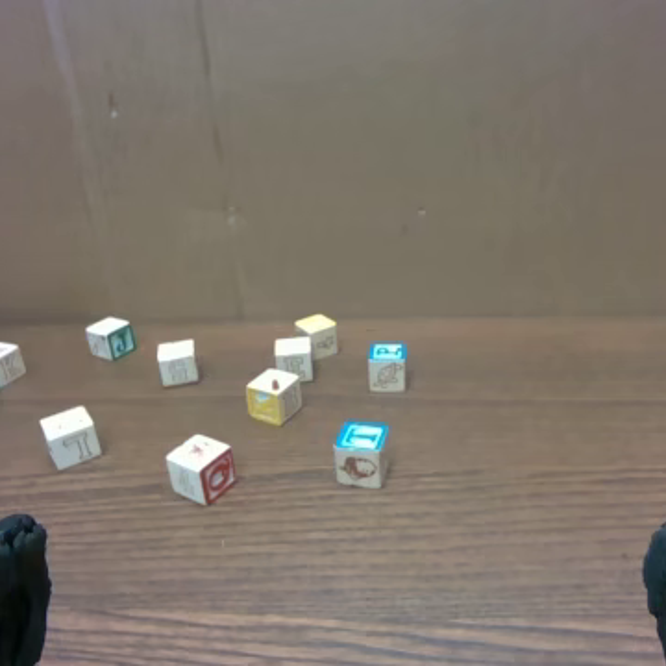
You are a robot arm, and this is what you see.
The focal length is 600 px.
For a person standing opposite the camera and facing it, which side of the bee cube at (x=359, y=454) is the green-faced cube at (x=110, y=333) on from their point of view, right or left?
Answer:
Right
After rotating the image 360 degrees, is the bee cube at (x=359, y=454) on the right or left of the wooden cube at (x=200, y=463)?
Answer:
Right
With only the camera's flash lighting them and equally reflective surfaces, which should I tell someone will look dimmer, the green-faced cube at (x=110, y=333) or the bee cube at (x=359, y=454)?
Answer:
The green-faced cube
